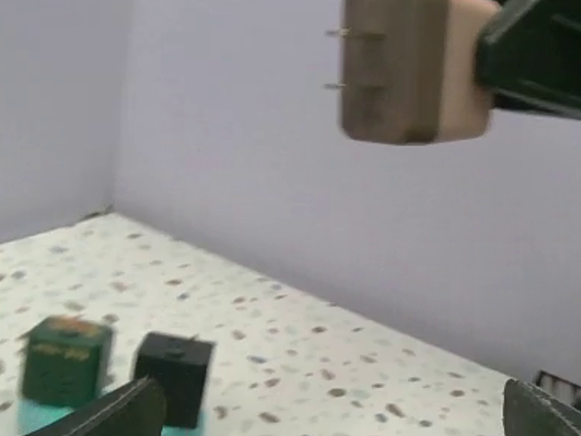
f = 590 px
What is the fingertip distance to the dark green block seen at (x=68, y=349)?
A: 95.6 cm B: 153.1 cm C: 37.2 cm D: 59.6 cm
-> C
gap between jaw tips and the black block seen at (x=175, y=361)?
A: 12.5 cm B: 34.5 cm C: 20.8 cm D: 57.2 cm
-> B
